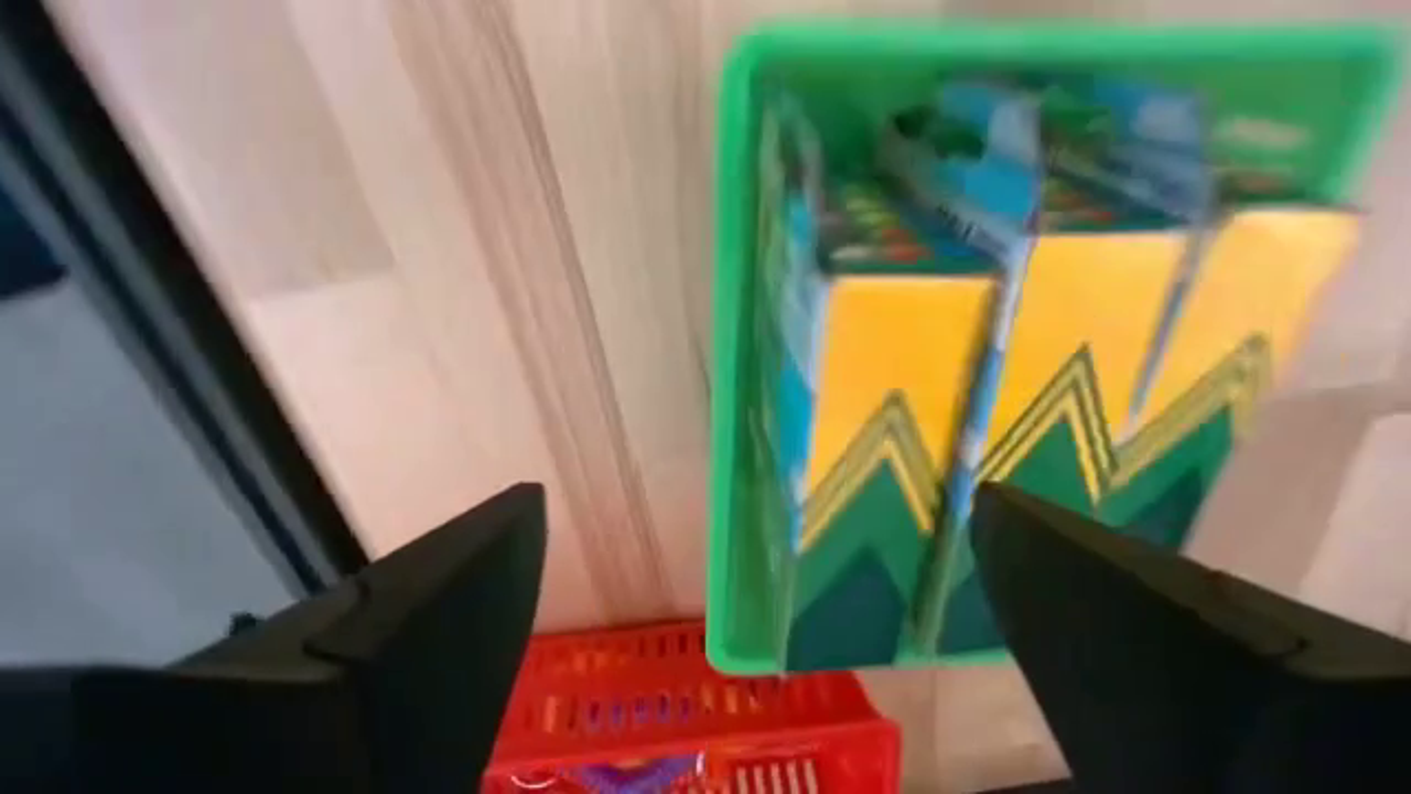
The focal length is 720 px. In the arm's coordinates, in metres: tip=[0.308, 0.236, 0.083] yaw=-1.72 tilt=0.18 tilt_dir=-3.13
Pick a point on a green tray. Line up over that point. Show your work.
Green tray: pixel (1310, 76)
Where the gripper would land: (732, 281)
Error right in the picture: about 0.135 m
Error up in the picture: about 0.050 m
Picture right, in the arm's axes = (cos(yaw), sin(yaw)) = (cos(-1.72), sin(-1.72)) = (-0.149, -0.989)
Picture up, in the arm's axes = (-sin(yaw), cos(yaw)) = (0.989, -0.149)
Move = error right * picture right + error up * picture up = 0.135 * (-0.149, -0.989) + 0.050 * (0.989, -0.149) = (0.029, -0.141) m
New position = tip + move = (0.308, 0.236) + (0.029, -0.141) = (0.337, 0.095) m
Length of the move = sqrt(0.029^2 + (-0.141)^2) = 0.144 m
Lined up before moving (within 0.02 m)? 0.144 >= 0.02, so no
